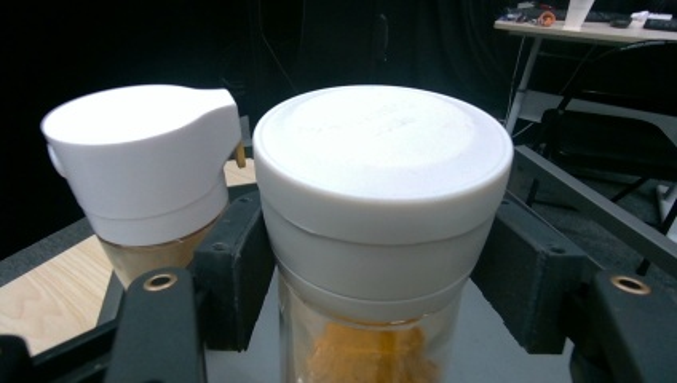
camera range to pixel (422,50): 254.3 centimeters
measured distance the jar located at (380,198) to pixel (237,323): 4.1 centimeters
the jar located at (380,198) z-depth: 5.7 centimeters
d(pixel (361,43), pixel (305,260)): 201.6 centimeters
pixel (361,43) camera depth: 190.4 centimeters
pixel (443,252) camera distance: 6.5 centimeters
